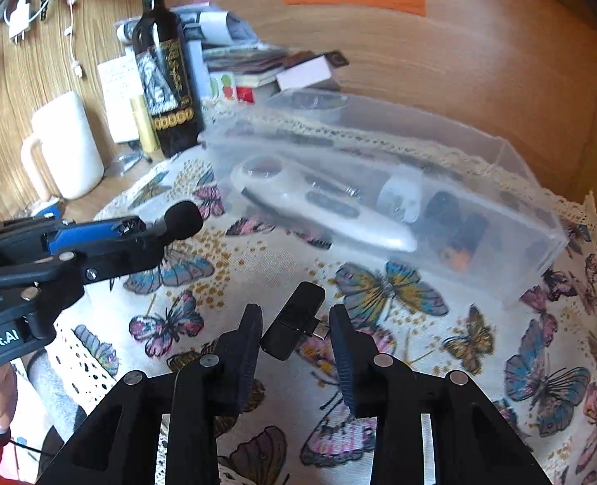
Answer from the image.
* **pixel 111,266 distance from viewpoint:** 8.6 cm
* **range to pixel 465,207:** 11.7 cm
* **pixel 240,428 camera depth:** 10.0 cm
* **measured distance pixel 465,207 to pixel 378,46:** 30.5 cm
